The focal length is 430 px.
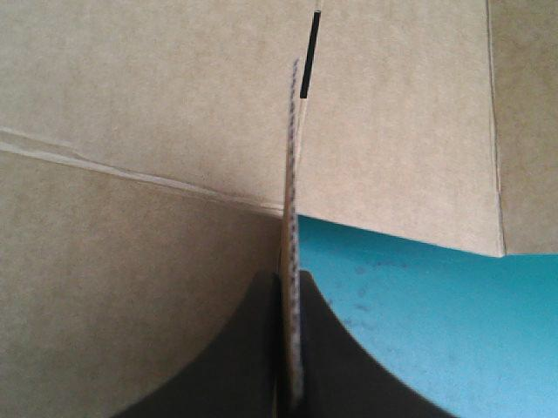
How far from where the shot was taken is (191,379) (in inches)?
2.74

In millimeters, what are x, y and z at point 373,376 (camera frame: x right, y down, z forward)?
(16, 31, 72)

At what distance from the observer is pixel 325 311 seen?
97mm

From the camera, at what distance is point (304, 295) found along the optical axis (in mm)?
101

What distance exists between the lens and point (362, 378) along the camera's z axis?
2.79 inches

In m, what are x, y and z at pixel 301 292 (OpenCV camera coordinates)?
(0.005, 0.024, 0.101)

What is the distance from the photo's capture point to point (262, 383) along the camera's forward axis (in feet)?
0.225

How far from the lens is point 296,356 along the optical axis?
75mm

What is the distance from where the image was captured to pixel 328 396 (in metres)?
0.065

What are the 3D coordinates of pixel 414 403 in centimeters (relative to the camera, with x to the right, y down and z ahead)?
(2.0, 3.1, 6.3)

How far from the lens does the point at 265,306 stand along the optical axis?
0.096 m

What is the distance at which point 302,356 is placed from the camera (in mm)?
79
